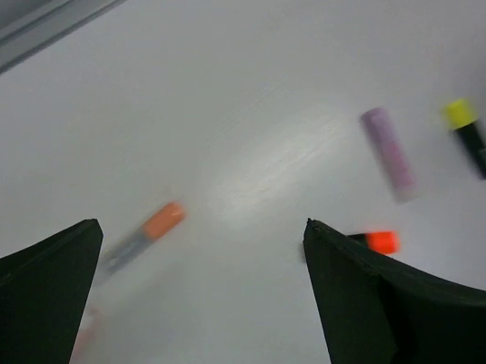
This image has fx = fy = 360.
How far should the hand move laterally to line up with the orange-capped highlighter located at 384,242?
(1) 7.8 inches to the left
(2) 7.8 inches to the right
(2) 7.8 inches to the right
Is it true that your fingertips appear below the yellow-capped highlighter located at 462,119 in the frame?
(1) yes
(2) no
(1) yes
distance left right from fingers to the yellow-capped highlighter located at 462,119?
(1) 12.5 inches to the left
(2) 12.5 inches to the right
(2) 12.5 inches to the right
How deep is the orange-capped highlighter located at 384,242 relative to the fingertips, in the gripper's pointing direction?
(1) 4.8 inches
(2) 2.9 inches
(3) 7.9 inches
(1) 4.8 inches
